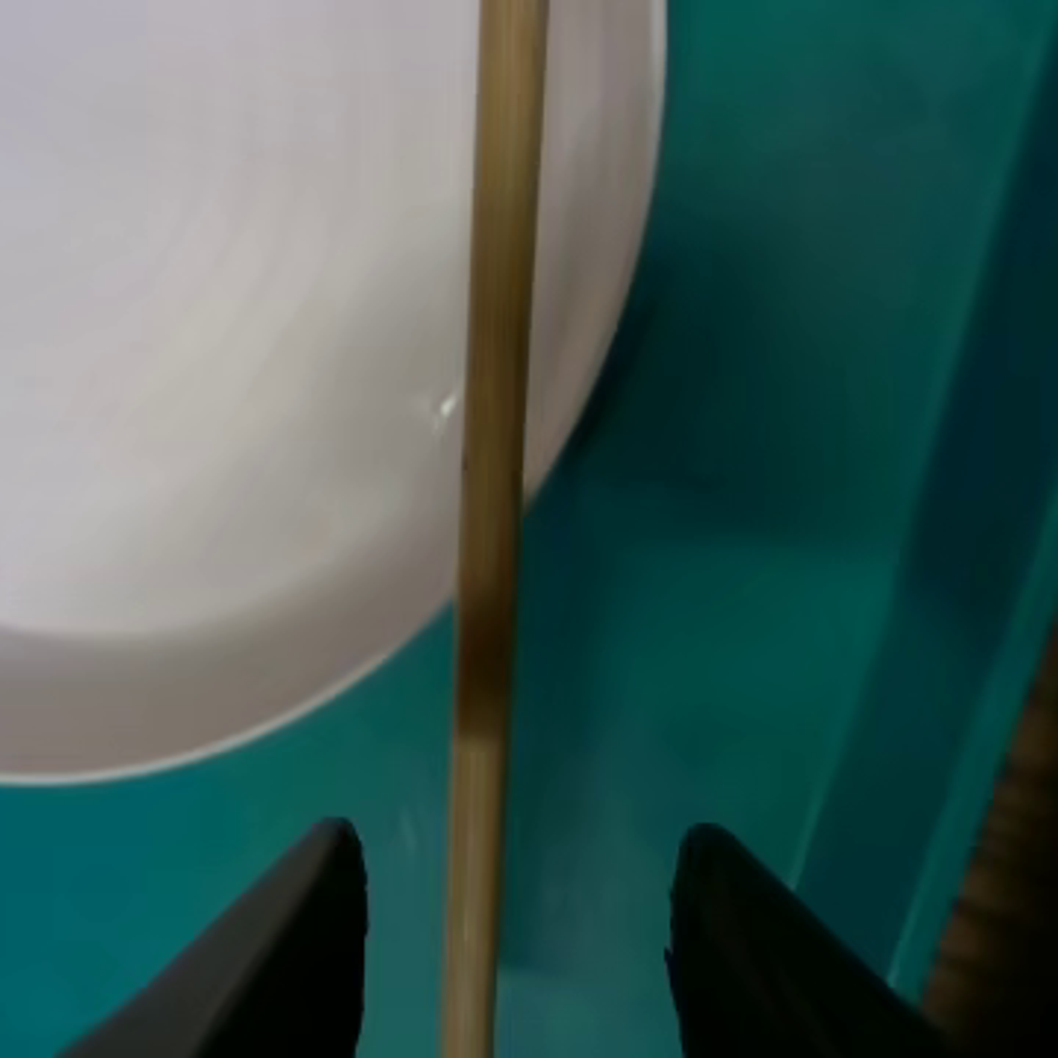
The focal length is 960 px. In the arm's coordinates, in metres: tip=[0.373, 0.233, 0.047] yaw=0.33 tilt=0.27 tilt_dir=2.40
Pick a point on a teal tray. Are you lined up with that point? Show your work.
Teal tray: pixel (806, 524)
Spot straight below the gripper: (560, 692)
Offset right in the image ≈ 0.035 m
Offset up in the image ≈ 0.027 m
Image right, in the arm's axes = (cos(yaw), sin(yaw)) = (cos(0.33), sin(0.33)) = (0.946, 0.324)
Image up, in the arm's axes = (-sin(yaw), cos(yaw)) = (-0.324, 0.946)
Move = offset right * image right + offset up * image up = 0.035 * (0.946, 0.324) + 0.027 * (-0.324, 0.946) = (0.024, 0.037) m
New position = tip + move = (0.373, 0.233) + (0.024, 0.037) = (0.397, 0.270) m
Distance to move = sqrt(0.024^2 + 0.037^2) = 0.044 m
Lined up (within 0.02 m)? 0.044 >= 0.02, so no
